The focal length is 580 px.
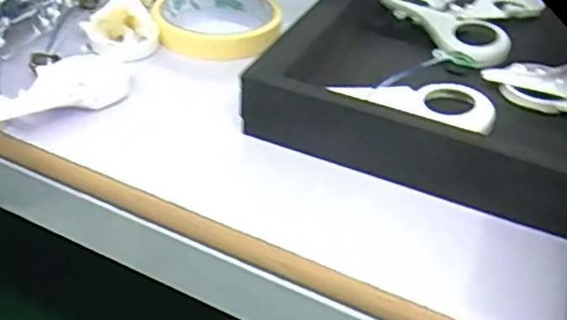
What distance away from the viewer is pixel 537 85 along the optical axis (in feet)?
1.096

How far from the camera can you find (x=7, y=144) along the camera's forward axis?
0.309 meters

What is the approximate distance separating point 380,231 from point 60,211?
0.574 ft

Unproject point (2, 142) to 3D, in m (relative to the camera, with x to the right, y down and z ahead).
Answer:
(-0.150, -0.009, 0.310)

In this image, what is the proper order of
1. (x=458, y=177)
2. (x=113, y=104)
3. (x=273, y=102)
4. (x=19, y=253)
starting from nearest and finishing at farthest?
(x=458, y=177)
(x=273, y=102)
(x=113, y=104)
(x=19, y=253)

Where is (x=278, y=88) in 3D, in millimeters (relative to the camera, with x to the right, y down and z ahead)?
(-2, -35, 290)

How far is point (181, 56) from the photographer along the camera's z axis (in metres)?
0.379

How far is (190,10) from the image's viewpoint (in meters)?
0.439

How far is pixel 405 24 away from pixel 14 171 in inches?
10.55

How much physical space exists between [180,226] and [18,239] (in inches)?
26.36

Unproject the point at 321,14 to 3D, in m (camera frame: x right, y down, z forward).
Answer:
(0.023, -0.089, 0.356)

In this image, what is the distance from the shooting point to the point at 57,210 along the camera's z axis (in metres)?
0.321

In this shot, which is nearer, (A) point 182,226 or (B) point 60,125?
(A) point 182,226

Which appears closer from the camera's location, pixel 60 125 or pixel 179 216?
pixel 179 216

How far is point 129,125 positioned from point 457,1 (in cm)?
25.5

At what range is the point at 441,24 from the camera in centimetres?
38.9

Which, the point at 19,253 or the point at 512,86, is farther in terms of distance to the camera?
the point at 19,253

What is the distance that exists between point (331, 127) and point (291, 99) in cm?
2.5

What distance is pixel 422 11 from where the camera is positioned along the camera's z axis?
0.397 meters

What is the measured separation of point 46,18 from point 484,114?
0.285 metres

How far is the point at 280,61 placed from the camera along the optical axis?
305 millimetres

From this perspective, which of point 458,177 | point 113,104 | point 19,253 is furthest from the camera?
point 19,253

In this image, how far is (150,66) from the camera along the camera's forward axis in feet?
1.234
